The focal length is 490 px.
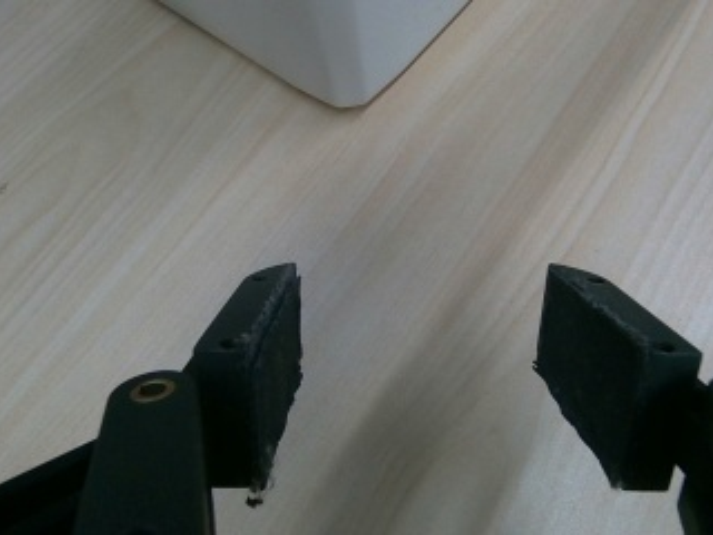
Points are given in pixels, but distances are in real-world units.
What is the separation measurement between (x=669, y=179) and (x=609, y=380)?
0.379ft

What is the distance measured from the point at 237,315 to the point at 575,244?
11.8 centimetres

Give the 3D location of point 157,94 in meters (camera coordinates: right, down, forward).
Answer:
(-0.079, -0.068, 0.194)

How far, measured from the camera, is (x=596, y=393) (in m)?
0.08

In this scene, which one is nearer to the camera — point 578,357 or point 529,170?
point 578,357

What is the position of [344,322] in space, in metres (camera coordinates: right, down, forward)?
(-0.004, 0.018, 0.156)

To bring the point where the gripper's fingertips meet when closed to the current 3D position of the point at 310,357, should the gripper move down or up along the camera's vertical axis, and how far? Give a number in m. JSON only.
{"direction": "down", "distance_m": 0.021}

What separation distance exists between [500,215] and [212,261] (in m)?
0.10

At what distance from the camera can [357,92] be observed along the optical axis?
16.7 cm

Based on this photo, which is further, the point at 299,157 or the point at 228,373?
the point at 299,157

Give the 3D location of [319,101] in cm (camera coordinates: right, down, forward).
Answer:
(-1.4, -6.3, 18.4)

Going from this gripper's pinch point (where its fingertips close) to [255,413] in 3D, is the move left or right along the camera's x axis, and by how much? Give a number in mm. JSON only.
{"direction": "left", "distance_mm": 30}

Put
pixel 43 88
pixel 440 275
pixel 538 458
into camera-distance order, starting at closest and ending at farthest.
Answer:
pixel 538 458 → pixel 440 275 → pixel 43 88

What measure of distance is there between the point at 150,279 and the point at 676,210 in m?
0.18

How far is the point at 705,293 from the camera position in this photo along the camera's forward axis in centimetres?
14.6

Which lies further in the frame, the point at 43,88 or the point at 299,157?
the point at 43,88

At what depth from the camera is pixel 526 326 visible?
149 mm

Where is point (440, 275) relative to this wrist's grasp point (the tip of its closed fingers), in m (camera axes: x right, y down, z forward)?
(0.012, -0.005, 0.044)

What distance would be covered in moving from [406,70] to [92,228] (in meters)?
0.13

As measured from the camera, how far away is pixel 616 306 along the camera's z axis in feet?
0.27

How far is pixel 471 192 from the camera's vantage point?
16.5cm

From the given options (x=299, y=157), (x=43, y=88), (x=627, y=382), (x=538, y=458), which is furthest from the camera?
(x=43, y=88)

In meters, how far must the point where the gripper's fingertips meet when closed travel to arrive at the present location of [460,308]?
0.04

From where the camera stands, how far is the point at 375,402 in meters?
0.15

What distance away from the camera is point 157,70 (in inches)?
7.80

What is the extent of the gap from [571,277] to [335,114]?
0.385 ft

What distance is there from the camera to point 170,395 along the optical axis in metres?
0.07
